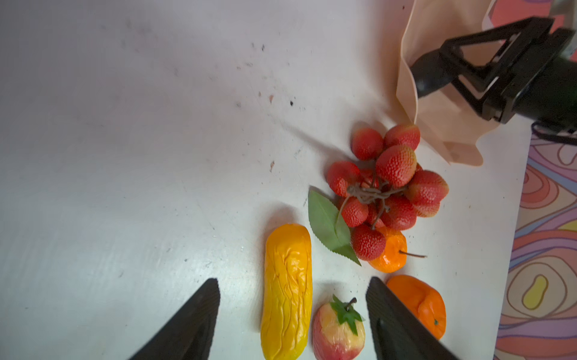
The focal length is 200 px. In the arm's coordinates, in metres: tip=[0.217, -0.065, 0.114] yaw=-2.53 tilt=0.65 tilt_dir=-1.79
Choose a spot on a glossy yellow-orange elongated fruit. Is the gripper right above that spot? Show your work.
Glossy yellow-orange elongated fruit: at (287, 304)
Going straight down, the gripper lands at: (229, 228)
Gap right in the image: about 0.042 m
Gap up in the image: about -0.062 m
Image right, in the arm's axes = (cos(yaw), sin(yaw)) = (cos(-2.53), sin(-2.53)) = (-0.819, -0.574)
Image up, in the arm's axes = (-sin(yaw), cos(yaw)) = (0.574, -0.819)
Move = gap right * image right + gap up * image up = 0.042 * (-0.819, -0.574) + (-0.062) * (0.574, -0.819) = (-0.070, 0.027) m
New position = tip + move = (0.217, -0.065) + (-0.070, 0.027) = (0.147, -0.038) m
Distance to move = sqrt((-0.070)^2 + 0.027^2) = 0.075 m
Lined up (within 0.02 m)? 0.075 >= 0.02, so no
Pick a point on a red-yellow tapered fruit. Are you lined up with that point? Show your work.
Red-yellow tapered fruit: at (397, 160)
Going straight down, the gripper lands at: (229, 228)
Gap right in the image: about 0.147 m
Gap up in the image: about 0.060 m
Image right, in the arm's axes = (cos(yaw), sin(yaw)) = (cos(-2.53), sin(-2.53)) = (-0.819, -0.574)
Image up, in the arm's axes = (-sin(yaw), cos(yaw)) = (0.574, -0.819)
Move = gap right * image right + gap up * image up = 0.147 * (-0.819, -0.574) + 0.060 * (0.574, -0.819) = (-0.086, -0.134) m
New position = tip + move = (0.217, -0.065) + (-0.086, -0.134) = (0.131, -0.199) m
Distance to move = sqrt((-0.086)^2 + (-0.134)^2) = 0.159 m
Lined up (within 0.02 m)? 0.159 >= 0.02, so no
